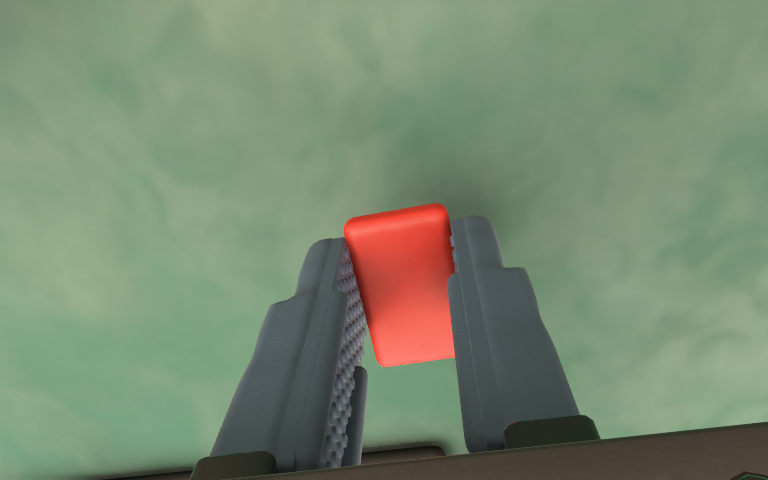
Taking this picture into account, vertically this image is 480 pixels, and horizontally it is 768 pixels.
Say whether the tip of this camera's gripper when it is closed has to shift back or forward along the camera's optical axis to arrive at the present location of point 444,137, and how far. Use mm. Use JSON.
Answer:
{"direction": "forward", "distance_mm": 28}

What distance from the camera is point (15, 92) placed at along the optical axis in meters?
0.180

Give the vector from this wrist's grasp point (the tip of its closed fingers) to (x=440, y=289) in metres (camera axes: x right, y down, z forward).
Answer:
(0.009, 0.005, -0.003)

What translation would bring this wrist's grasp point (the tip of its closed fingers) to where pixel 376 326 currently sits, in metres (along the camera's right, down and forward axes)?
(-0.008, 0.016, 0.003)

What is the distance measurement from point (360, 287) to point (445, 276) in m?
0.023

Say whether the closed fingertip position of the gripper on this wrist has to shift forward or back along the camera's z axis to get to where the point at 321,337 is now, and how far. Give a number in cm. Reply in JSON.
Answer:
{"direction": "back", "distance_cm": 4.4}

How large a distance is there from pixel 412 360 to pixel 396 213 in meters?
0.046

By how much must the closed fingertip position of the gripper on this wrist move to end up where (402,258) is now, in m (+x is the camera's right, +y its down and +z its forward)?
(-0.001, -0.004, -0.007)

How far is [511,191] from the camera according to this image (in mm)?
189

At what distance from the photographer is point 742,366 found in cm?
21.8

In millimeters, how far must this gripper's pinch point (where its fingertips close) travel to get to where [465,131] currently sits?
56

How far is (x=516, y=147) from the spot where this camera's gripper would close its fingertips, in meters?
0.061

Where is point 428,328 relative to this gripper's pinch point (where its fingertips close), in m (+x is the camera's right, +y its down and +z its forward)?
(0.006, 0.016, 0.003)

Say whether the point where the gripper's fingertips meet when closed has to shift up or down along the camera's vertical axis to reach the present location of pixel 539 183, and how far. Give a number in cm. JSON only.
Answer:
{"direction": "up", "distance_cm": 2.8}

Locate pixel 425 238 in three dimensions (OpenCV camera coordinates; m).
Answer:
(0.011, 0.000, 0.144)

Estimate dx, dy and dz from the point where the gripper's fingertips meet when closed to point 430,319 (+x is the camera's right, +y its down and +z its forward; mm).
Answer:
(7, 13, 2)

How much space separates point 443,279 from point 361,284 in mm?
22

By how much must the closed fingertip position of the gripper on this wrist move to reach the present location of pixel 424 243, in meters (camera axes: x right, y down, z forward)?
(0.004, -0.008, -0.009)

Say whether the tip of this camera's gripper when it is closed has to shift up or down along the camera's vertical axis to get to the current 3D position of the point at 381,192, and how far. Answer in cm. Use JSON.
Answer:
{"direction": "up", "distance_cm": 2.5}

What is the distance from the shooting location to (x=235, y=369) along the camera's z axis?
22.9 centimetres
